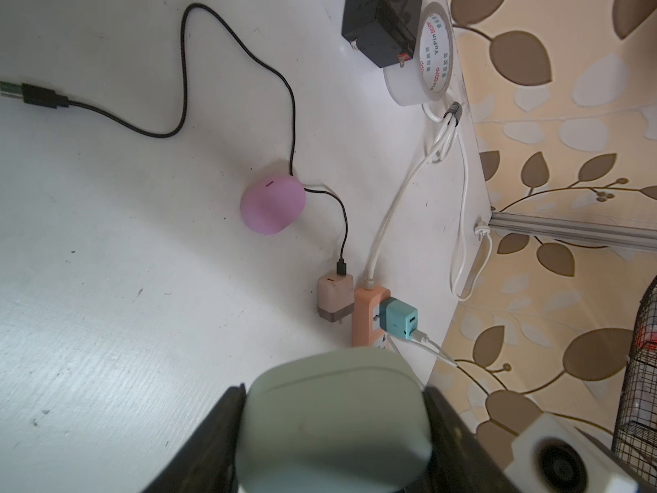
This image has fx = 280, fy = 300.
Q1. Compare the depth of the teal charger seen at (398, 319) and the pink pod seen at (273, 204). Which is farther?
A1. the teal charger

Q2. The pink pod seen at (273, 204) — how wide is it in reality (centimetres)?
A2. approx. 5.9 centimetres

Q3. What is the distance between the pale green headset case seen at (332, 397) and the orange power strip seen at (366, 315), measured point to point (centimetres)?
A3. approx. 29.8 centimetres

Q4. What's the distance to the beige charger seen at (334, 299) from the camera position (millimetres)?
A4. approx. 313 millimetres

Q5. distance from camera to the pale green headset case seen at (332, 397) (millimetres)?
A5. approx. 73 millimetres

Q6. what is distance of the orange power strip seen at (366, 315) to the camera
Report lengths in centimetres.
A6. approx. 36.3 centimetres

